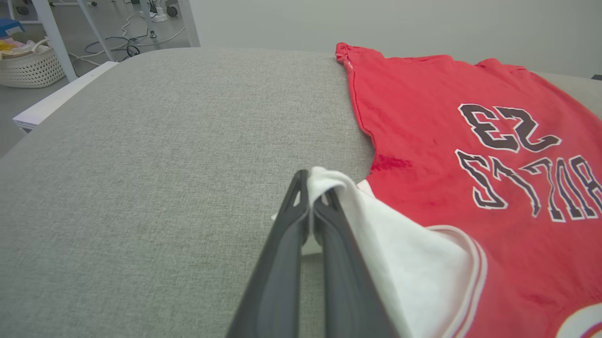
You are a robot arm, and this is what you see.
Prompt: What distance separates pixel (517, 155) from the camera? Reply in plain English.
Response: Close to 218 mm.

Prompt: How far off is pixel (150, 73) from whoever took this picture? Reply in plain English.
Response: About 316 mm from the camera.

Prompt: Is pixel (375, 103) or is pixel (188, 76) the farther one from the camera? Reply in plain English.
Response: It's pixel (188, 76).

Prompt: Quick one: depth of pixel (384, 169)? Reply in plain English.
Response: Roughly 193 mm from the viewpoint.

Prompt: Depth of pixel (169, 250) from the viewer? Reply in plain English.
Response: 156 mm from the camera.

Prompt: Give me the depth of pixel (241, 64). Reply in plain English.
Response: It's about 332 mm away.

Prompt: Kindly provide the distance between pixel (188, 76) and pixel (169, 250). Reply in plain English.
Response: About 238 mm apart.

